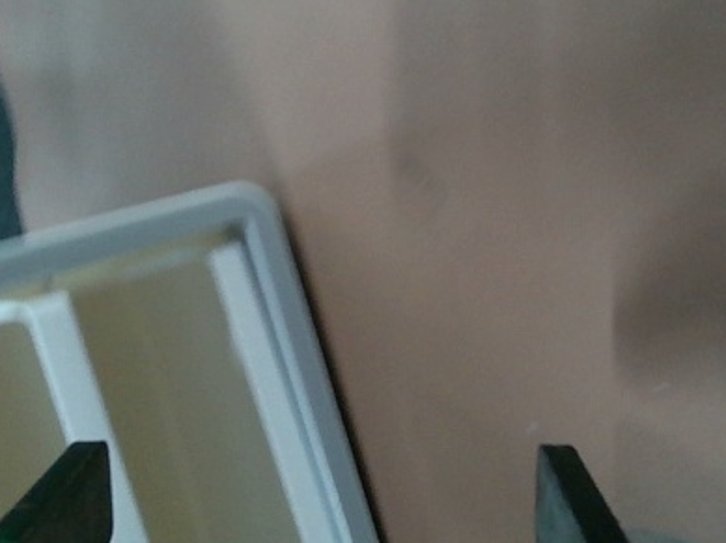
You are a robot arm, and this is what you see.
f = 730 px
Query: checking depth order, the spot at (271, 114) or the spot at (8, 275) nearer the camera?
Result: The spot at (8, 275) is in front.
Query: How far is the spot at (247, 426) from me, looking through this camera?
Result: Estimated at 266 mm.
Query: farther from camera: the spot at (596, 379) or the spot at (2, 450)?
Result: The spot at (2, 450) is deeper.
Query: Please report the distance between the lens and the spot at (223, 124).
Result: 293 mm from the camera.
Query: How far away from the viewer does the spot at (448, 19) sit?
Result: 180 mm or so.
